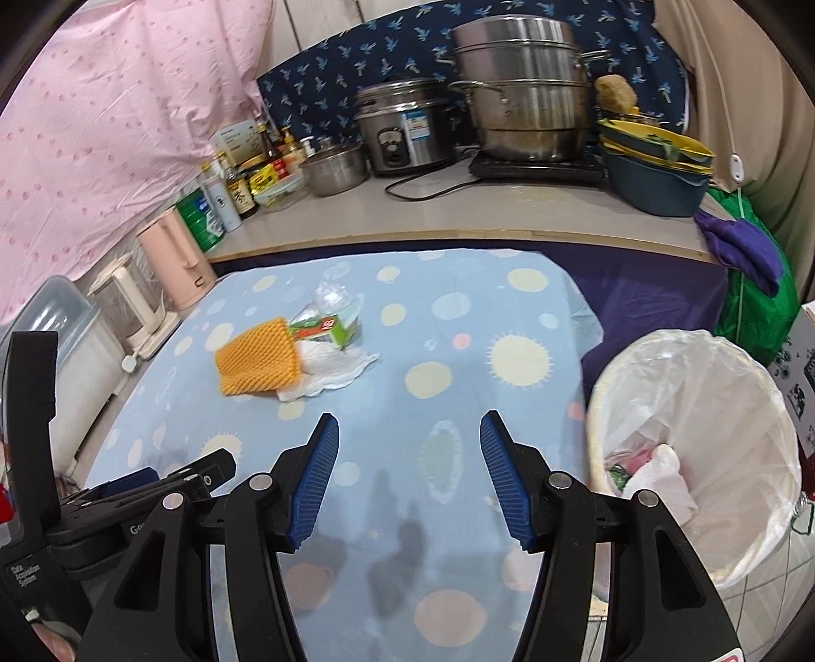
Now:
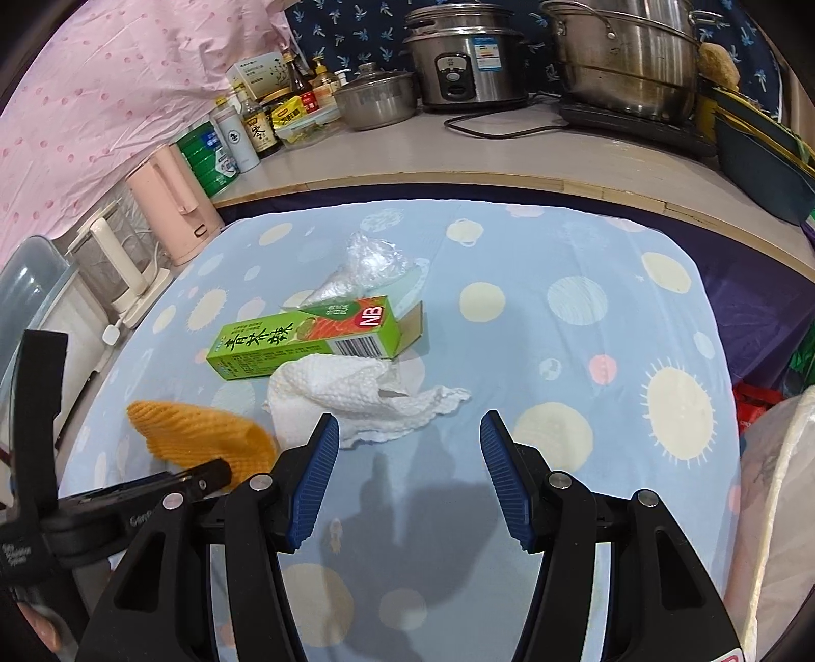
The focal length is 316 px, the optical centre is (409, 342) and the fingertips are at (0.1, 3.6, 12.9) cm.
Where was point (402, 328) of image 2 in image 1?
[347, 332]
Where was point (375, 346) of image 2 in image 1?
[330, 339]
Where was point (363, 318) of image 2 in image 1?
[324, 325]
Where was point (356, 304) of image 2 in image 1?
[320, 320]
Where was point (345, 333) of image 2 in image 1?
[313, 334]
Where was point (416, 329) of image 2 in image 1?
[354, 330]
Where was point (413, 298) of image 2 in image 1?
[354, 317]
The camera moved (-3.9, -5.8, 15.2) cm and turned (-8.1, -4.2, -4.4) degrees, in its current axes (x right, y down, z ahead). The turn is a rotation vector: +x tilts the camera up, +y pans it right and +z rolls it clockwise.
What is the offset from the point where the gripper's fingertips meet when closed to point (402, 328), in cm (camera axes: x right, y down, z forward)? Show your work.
In image 1: (347, 332)
Lens distortion: small
Corrected for the turn = (347, 332) rotated by (8.1, 4.2, 4.4) degrees = (373, 283)
Parallax in y = 283 − 328 = -45 px
Pixels from centre = 283 − 342 = -59 px
Depth = (focal length × move down − pixels from centre × move ahead) ÷ parallax = (316 × (-5.8) − (-59) × 15.2) ÷ (-45) = (-1832.8 − (-896.8)) ÷ (-45) = -936 ÷ (-45) = 20.8 cm
Right of the camera = (x − centre x) × depth ÷ focal length = (402 − 409) × 20.8 ÷ 316 = -0.5 cm
Down from the camera = (y − centre y) × depth ÷ focal length = (328 − 342) × 20.8 ÷ 316 = -0.9 cm
Offset = (right, down, depth) − fingertips = (-0.5, -0.9, 20.8) − (0.1, 3.6, 12.9) = (-0.6, -4.5, 7.9) cm
Between the fingers? no
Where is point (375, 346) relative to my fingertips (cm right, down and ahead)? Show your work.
In image 1: (330, 339)
Lens distortion: small
Corrected for the turn = (330, 339) rotated by (8.1, 4.2, 4.4) degrees = (356, 289)
Parallax in y = 289 − 346 = -57 px
Pixels from centre = 289 − 342 = -53 px
Depth = (focal length × move down − pixels from centre × move ahead) ÷ parallax = (316 × (-5.8) − (-53) × 15.2) ÷ (-57) = (-1832.8 − (-805.6)) ÷ (-57) = -1027.2 ÷ (-57) = 18.0 cm
Right of the camera = (x − centre x) × depth ÷ focal length = (375 − 409) × 18.0 ÷ 316 = -1.9 cm
Down from the camera = (y − centre y) × depth ÷ focal length = (346 − 342) × 18.0 ÷ 316 = 0.2 cm
Offset = (right, down, depth) − fingertips = (-1.9, 0.2, 18.0) − (0.1, 3.6, 12.9) = (-2.0, -3.4, 5.1) cm
Between the fingers? no
